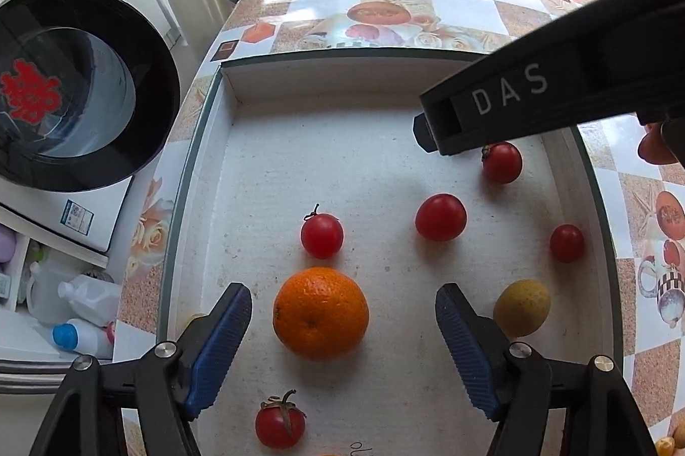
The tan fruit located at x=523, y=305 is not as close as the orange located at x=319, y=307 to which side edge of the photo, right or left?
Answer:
Left.
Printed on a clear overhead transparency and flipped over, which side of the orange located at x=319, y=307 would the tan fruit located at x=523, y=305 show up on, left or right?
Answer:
Left.
